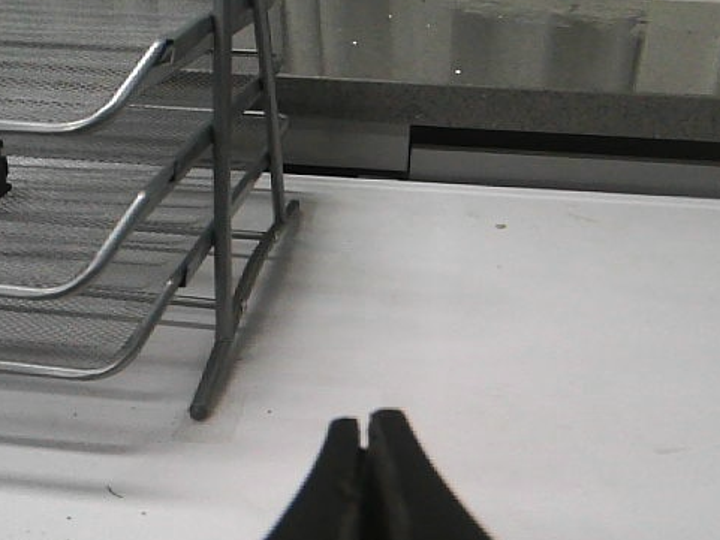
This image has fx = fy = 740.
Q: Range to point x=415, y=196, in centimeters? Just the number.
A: 65.6
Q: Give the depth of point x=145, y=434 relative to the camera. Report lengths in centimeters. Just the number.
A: 38.0
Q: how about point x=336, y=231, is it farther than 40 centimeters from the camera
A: Yes
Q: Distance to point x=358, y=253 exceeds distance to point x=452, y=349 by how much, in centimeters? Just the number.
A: 10.7
